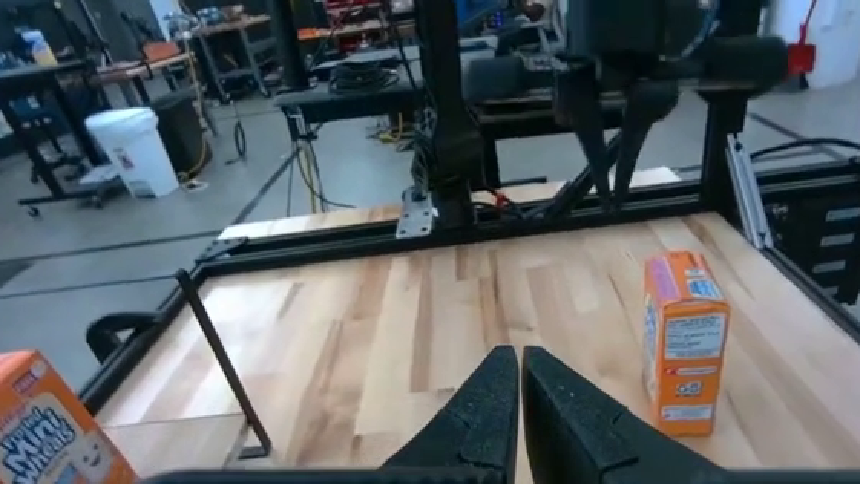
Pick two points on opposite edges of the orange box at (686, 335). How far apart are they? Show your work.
True size ≈ 13.9 cm
Edges: (684, 436), (688, 252)
Size in pixels = sqrt((688 - 684)^2 + (436 - 252)^2) = 184 px
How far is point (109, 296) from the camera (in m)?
2.520
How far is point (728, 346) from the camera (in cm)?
45.8
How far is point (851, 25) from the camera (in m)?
3.451
